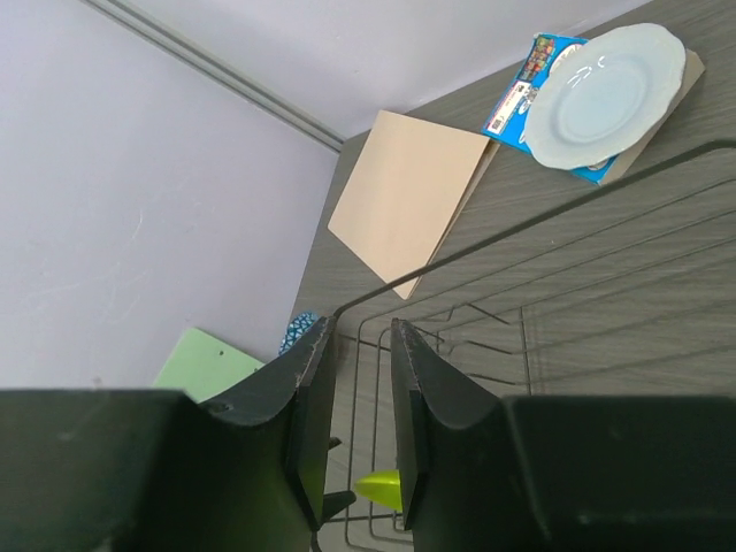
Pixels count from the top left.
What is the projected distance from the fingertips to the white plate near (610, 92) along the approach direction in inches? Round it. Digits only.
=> 13
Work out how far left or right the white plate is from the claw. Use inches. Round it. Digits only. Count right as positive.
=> +9
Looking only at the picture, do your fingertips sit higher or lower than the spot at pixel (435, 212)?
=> lower
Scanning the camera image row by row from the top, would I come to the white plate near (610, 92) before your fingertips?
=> yes
